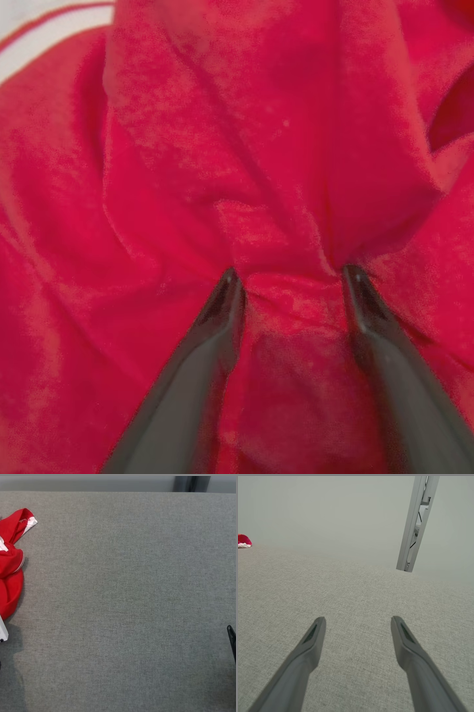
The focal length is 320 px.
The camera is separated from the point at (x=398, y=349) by 70 mm.
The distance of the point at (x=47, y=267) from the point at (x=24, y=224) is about 15 mm.
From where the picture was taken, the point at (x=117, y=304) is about 110 mm away.
